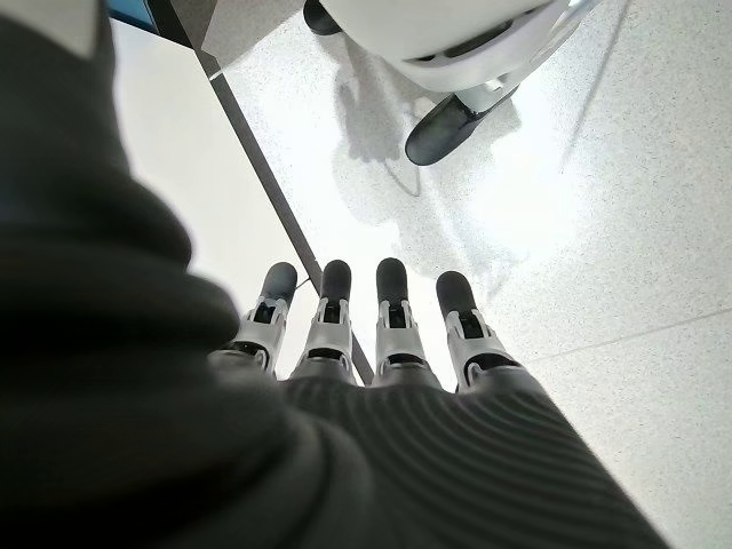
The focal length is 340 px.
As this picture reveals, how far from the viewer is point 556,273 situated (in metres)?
0.520

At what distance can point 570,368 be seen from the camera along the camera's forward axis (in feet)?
1.803

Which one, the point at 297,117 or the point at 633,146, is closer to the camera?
the point at 633,146

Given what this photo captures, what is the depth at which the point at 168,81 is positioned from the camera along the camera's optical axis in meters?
0.463

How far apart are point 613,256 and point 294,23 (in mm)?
613

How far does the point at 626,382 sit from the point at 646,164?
1.068 feet

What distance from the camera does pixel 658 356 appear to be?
49.9 centimetres

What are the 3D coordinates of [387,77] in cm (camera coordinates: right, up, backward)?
(7.9, 31.2, -53.8)

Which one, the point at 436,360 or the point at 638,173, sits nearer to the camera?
the point at 638,173

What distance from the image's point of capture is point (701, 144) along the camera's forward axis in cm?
42.1

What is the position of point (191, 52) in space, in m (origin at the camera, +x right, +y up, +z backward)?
(-0.226, 0.349, -0.532)

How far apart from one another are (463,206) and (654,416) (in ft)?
1.452

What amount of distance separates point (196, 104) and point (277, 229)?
0.695 feet

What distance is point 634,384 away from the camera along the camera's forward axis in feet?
1.709

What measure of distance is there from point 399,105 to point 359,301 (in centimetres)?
33.5

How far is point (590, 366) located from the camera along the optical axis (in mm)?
538

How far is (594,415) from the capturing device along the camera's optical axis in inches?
21.89

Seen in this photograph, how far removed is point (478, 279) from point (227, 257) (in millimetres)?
399

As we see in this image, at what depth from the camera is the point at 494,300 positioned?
56.6cm

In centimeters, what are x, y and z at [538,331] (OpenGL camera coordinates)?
(32.7, -9.0, -55.3)

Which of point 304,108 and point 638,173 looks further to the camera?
point 304,108
